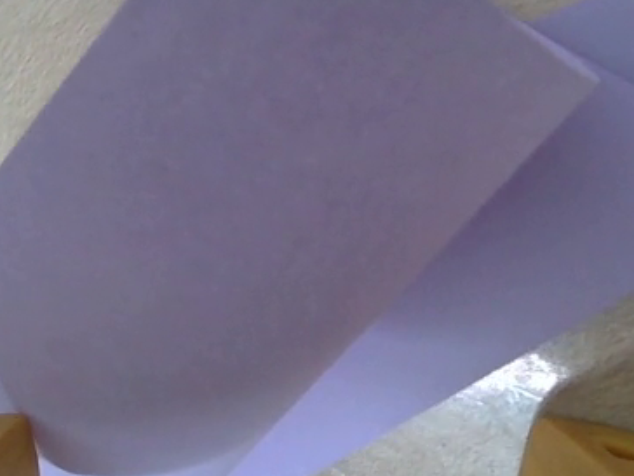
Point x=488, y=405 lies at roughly 3.8 inches from the camera.
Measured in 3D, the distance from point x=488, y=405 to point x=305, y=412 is 1.1 inches.
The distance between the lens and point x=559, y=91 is 2.7 inches.
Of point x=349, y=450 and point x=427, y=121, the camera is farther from point x=349, y=450.
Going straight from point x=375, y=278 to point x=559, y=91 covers 1.1 inches.
